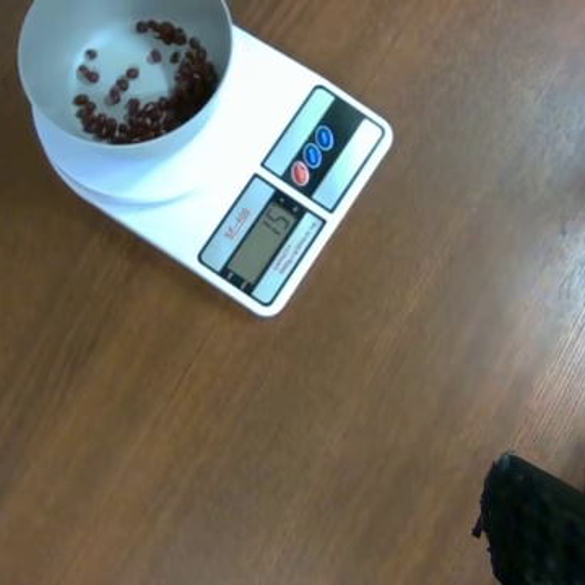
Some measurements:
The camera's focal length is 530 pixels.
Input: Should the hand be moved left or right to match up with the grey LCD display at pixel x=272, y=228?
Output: right
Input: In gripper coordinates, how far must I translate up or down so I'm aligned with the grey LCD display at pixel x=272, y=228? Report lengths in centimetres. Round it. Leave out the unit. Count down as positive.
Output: 4
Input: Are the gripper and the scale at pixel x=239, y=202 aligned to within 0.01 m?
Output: No
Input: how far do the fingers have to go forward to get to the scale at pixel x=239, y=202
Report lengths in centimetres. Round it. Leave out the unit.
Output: 26
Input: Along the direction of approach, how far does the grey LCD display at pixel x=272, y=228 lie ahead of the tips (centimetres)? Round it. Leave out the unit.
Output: 25
